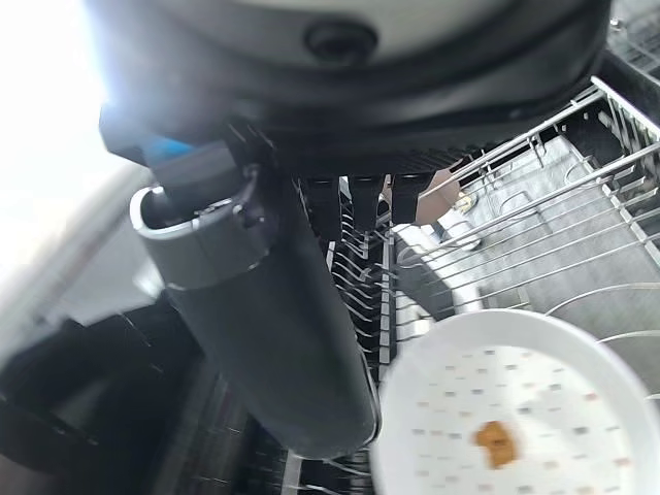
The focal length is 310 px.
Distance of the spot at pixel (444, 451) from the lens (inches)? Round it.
approximately 10 inches
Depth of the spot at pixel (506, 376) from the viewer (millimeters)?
approximately 257 millimeters
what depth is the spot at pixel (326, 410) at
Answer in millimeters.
approximately 80 millimeters
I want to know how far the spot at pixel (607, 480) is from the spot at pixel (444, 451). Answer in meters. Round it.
approximately 0.10 meters
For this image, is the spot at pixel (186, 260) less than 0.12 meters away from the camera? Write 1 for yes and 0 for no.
1
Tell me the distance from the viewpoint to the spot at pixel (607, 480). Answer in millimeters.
approximately 194 millimeters
